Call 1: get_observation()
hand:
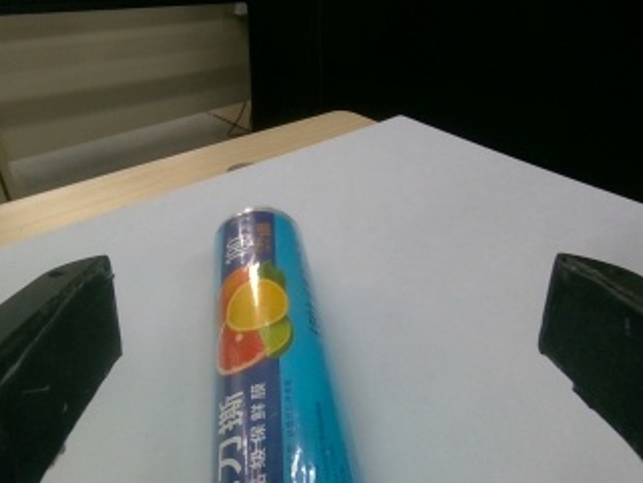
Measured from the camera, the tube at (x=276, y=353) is 18.5 cm away.
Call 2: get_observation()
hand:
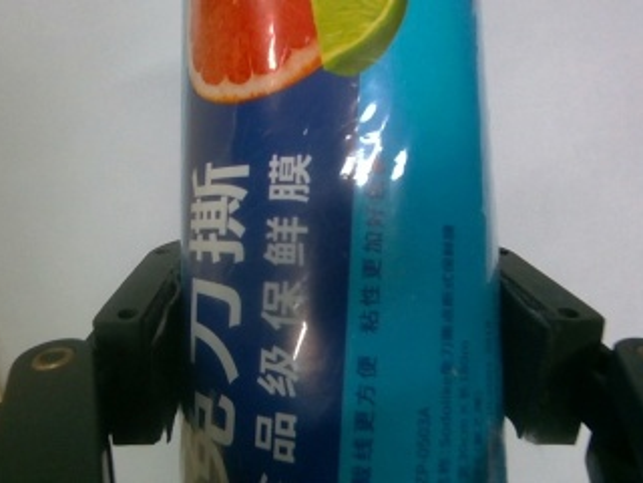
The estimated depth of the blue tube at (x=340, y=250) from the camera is 4.8 cm.
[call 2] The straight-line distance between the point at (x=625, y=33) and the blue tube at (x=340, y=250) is 33.5 cm.
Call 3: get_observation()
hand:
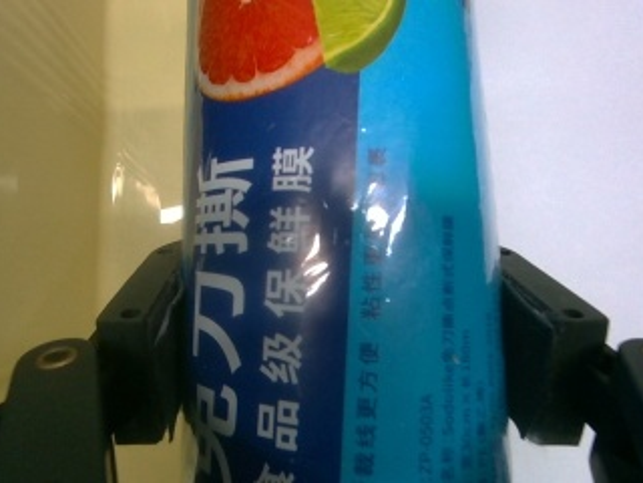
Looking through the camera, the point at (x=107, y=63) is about 28.5 cm away.
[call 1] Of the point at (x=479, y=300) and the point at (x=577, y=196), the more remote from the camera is the point at (x=577, y=196).
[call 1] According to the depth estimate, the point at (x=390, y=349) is 27.0 cm from the camera.
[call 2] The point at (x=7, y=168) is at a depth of 21.0 cm.
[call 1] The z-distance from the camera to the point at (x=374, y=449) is 21.6 cm.
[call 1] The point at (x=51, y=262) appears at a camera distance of 29.3 cm.
